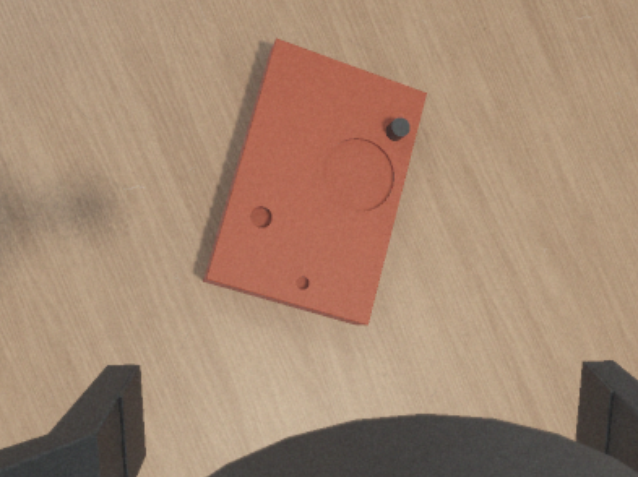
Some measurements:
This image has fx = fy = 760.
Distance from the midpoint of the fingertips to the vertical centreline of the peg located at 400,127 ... 0.195 m
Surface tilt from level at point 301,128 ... 0 degrees
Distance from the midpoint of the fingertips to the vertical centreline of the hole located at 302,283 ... 0.076 m
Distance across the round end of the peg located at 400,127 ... 0.013 m
